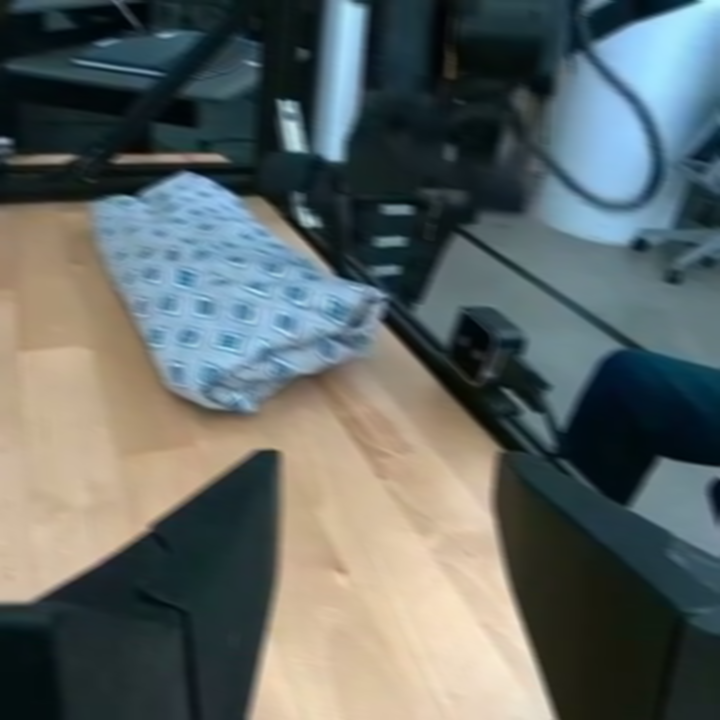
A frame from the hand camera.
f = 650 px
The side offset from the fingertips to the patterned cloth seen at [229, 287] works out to 7.9 cm to the left.
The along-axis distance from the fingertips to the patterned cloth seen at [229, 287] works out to 35.5 cm.
